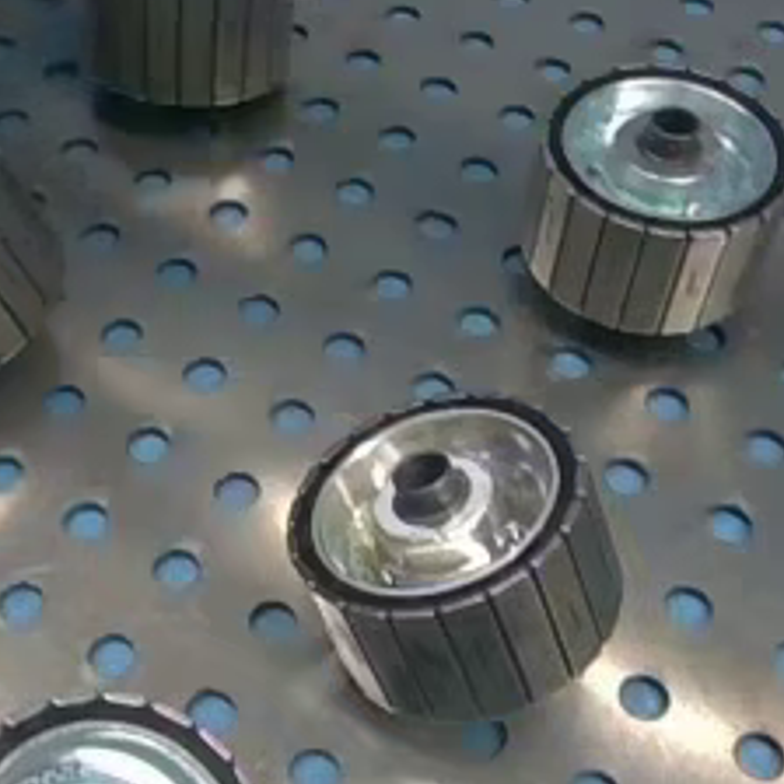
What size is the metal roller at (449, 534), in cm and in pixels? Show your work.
True size ~ 4.2 cm
Edges: (391, 413), (529, 701)
Size in pixels = sqrt((529 - 391)**2 + (701 - 413)**2) = 319 px
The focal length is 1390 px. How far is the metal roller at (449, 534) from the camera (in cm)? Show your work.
Distance = focal length * true size / size in pixels = 1390 * 4.2 / 319 = 18.3 cm
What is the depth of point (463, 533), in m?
0.169
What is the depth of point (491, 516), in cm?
17.0
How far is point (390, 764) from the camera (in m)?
0.182
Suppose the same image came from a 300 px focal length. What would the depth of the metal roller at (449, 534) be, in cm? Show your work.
Distance = focal length * true size / size in pixels = 300 * 4.2 / 319 = 3.9 cm
